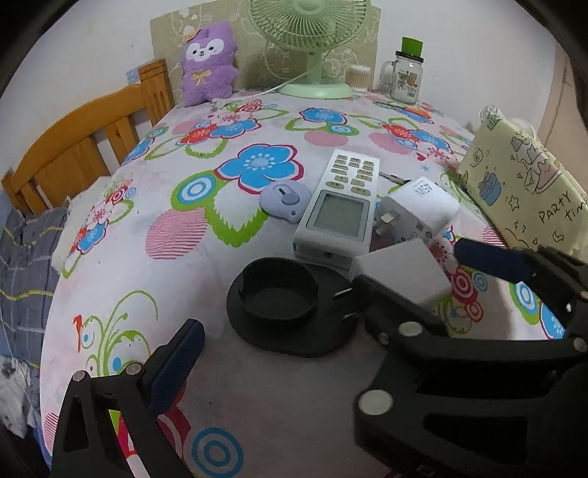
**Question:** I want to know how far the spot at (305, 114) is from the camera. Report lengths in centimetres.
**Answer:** 30.5

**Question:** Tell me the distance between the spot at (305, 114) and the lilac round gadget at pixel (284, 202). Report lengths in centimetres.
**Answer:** 23.8

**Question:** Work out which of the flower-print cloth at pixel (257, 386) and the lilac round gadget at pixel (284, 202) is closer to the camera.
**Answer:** flower-print cloth

